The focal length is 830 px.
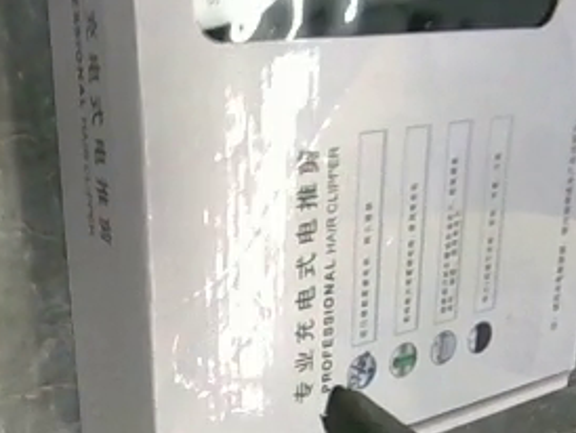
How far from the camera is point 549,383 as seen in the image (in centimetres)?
36.4

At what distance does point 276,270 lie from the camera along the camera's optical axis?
0.262 meters

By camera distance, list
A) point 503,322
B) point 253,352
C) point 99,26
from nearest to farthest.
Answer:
point 99,26 → point 253,352 → point 503,322

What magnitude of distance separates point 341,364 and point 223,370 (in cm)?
4.9

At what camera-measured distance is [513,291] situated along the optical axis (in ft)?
1.104

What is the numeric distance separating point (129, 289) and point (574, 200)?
0.631 ft

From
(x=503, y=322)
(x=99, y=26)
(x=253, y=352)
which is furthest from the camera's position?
(x=503, y=322)

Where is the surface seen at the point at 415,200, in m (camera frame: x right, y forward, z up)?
(0.043, 0.294, 0.005)

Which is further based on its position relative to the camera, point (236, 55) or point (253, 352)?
point (253, 352)

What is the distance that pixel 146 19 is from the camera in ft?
0.724

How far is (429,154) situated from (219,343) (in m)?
0.100

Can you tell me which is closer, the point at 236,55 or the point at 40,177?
the point at 236,55

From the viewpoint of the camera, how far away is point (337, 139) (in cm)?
26.8

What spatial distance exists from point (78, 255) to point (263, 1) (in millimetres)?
102

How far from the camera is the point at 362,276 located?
285 millimetres

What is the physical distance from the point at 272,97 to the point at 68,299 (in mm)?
104

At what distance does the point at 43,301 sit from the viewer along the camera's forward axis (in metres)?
0.281

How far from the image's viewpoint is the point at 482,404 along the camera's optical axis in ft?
1.113

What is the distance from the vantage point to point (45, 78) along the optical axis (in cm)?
26.9

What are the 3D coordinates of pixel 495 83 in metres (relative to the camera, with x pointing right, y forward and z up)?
(0.071, 0.308, 0.046)

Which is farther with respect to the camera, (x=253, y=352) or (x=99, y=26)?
(x=253, y=352)

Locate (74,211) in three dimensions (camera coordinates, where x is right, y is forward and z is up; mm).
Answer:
(-71, 271, 2)

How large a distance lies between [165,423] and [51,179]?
0.092m
